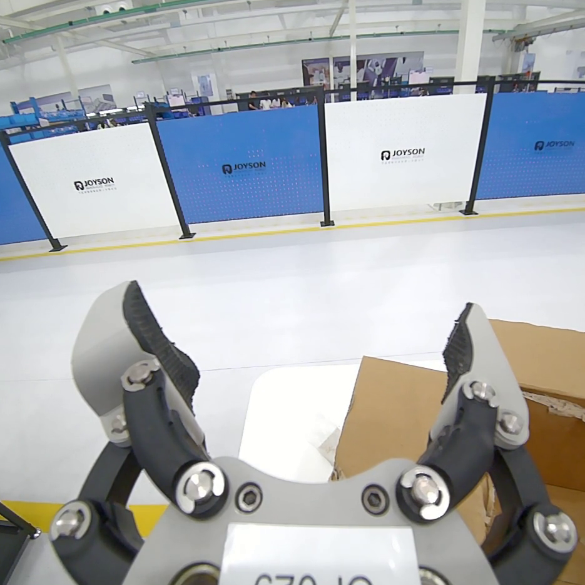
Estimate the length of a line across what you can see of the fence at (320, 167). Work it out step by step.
Physical span ≈ 112.4 cm
Edge pixels: (315, 90), (325, 225)
Span in the image = √((325 − 315)² + (225 − 90)²) = 135 px
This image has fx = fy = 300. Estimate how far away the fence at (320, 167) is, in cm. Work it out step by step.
Depth = focal length × physical span / span in the image = 300 × 112.4 / 135 = 249.8 cm
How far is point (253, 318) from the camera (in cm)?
172.0
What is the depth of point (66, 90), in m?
7.319
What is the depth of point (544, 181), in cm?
277.7
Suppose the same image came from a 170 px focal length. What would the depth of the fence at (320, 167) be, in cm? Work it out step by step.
Depth = focal length × physical span / span in the image = 170 × 112.4 / 135 = 141.5 cm
